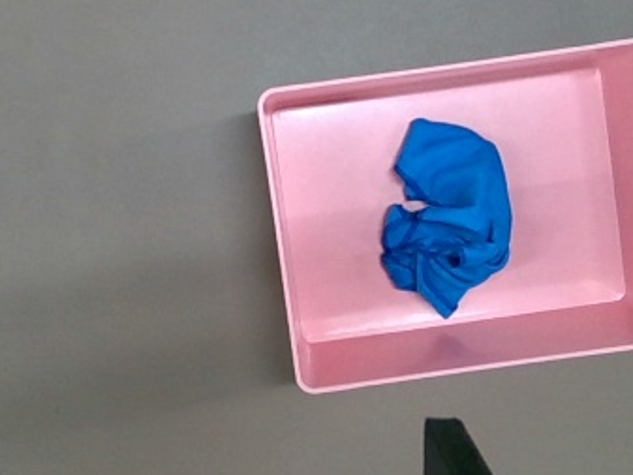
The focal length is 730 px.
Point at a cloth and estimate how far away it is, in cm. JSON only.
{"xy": [444, 246], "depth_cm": 62.5}
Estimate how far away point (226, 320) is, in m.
0.671
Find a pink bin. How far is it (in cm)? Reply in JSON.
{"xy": [598, 278], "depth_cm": 66.4}
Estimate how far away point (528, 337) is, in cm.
61.9
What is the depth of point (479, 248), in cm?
61.7
